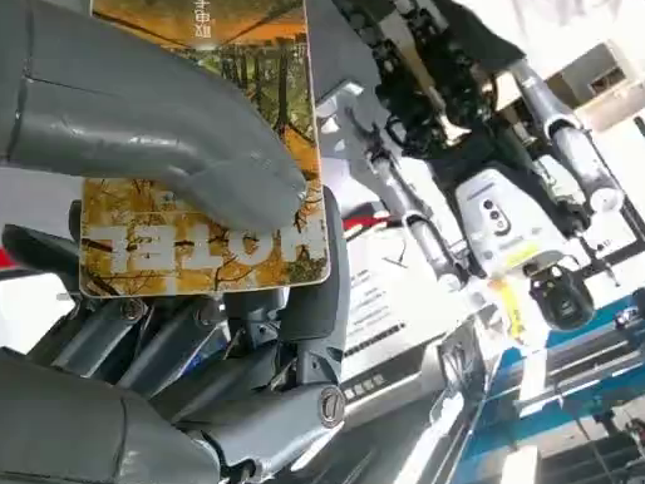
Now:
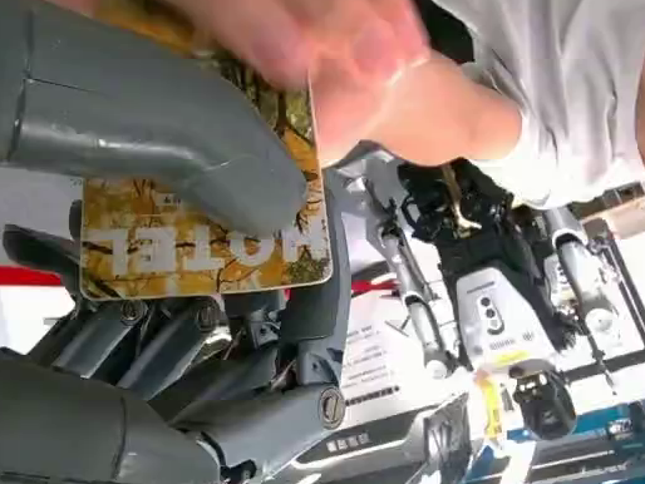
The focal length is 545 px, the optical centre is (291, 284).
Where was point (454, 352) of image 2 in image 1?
[464, 263]
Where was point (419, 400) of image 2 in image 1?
[427, 332]
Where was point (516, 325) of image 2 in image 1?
[522, 221]
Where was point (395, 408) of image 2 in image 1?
[405, 343]
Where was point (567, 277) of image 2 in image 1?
[565, 165]
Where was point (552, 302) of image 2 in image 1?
[554, 193]
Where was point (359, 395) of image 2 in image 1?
[366, 339]
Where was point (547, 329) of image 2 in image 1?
[554, 219]
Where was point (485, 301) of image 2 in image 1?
[487, 204]
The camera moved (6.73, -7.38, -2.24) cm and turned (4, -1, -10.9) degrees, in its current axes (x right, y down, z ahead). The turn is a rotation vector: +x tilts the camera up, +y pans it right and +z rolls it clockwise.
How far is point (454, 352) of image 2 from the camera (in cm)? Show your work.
Same point in image 1: (464, 263)
Lens distortion: small
With the camera's turn undone = (464, 263) rotated by (-4, 1, 10.9) degrees = (472, 335)
Shift in x = 472 - 454 = 18 px
Pixels from centre = 472 - 291 = 181 px
Depth = (focal length × move right - pixels from centre × move ahead) / shift = (545 × 6.73 - 181 × (-2.24)) / 18 = (3667.85 - (-405.44)) / 18 = 4073.29 / 18 = 226.3 cm
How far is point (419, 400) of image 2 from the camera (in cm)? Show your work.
Same point in image 1: (427, 332)
Lens distortion: small
With the camera's turn undone = (427, 332) rotated by (-4, 1, 10.9) degrees = (423, 397)
Shift in x = 423 - 419 = 4 px, too small to triangulate
Depth by eye ≈ 986.5 cm
